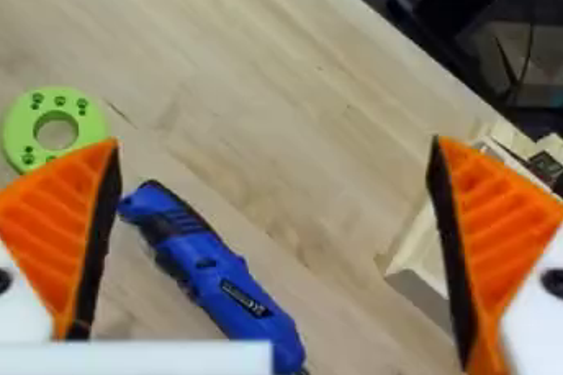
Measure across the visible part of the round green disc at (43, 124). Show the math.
Physical size: about 8.5 cm
Endpoints: (1, 143), (94, 103)
Size in pixels = sqrt((94 - 1)^2 + (143 - 103)^2) = 101 px
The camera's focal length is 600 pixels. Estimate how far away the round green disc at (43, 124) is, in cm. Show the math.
Distance = focal length * physical size / size in pixels = 600 * 8.5 / 101 = 50.5 cm
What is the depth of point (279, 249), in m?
0.566
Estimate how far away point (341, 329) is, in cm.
55.4
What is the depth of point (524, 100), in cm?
191.2
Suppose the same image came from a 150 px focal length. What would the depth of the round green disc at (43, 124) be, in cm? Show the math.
Distance = focal length * physical size / size in pixels = 150 * 8.5 / 101 = 12.6 cm
